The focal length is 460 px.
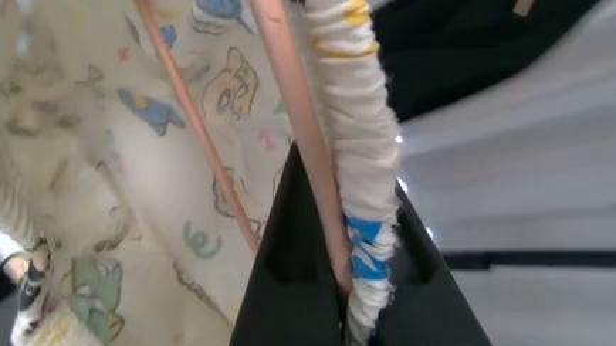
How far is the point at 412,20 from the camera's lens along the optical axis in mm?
560

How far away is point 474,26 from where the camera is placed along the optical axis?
1.641 ft

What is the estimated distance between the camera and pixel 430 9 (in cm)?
53.9

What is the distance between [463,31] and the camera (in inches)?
20.10

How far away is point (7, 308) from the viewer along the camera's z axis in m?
0.68
